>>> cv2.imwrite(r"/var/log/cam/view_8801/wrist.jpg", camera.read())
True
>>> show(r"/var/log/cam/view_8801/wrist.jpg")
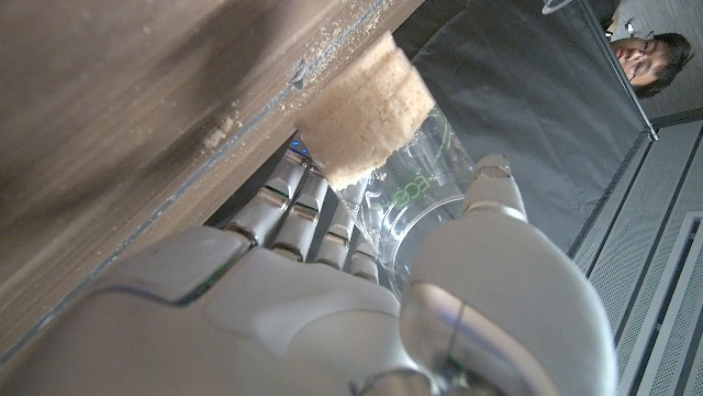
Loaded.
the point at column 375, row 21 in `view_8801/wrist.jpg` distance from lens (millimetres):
331
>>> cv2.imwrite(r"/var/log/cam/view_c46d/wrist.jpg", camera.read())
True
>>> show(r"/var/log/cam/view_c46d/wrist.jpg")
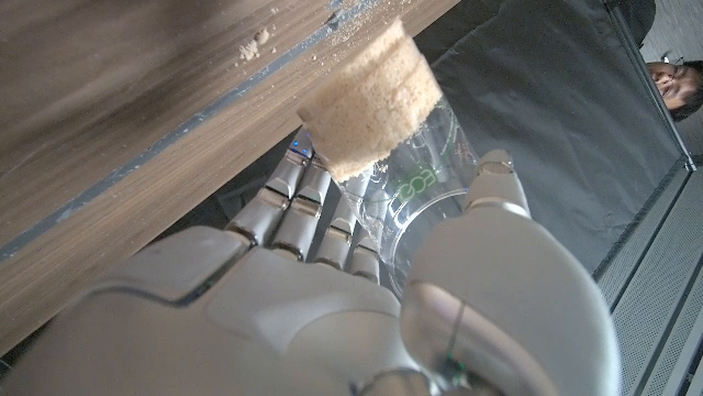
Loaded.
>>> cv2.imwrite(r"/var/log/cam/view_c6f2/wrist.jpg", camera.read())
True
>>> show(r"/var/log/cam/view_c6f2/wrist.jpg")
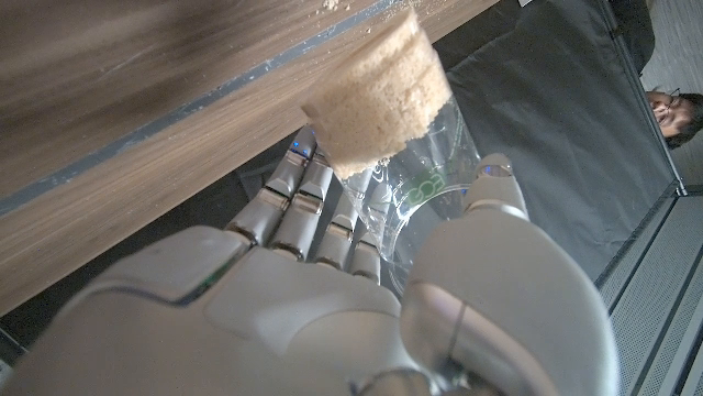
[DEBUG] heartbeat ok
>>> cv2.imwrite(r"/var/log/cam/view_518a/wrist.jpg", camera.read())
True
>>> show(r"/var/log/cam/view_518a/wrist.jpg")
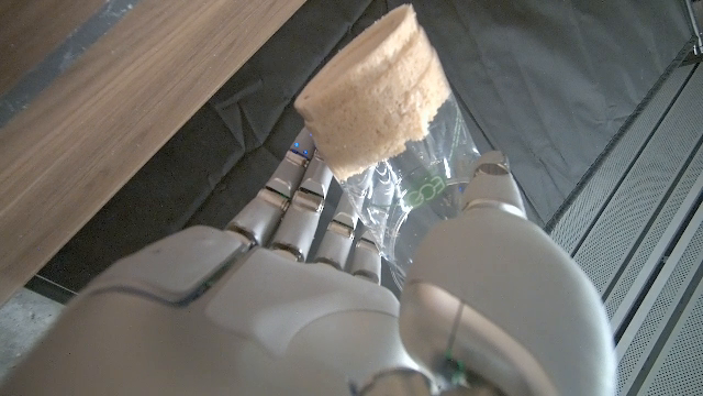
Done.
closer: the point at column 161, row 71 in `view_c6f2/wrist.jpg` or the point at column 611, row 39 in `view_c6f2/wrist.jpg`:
point at column 161, row 71 in `view_c6f2/wrist.jpg`
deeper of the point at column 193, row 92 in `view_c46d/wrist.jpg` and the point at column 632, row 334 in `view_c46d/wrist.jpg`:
point at column 632, row 334 in `view_c46d/wrist.jpg`
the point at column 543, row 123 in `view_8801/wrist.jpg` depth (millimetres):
780
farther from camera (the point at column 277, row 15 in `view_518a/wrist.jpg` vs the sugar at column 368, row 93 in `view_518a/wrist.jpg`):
point at column 277, row 15 in `view_518a/wrist.jpg`
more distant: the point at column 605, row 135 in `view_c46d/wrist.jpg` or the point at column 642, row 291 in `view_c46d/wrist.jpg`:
point at column 642, row 291 in `view_c46d/wrist.jpg`
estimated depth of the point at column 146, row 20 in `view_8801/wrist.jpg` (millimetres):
71
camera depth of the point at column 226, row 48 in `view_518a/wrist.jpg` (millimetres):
347
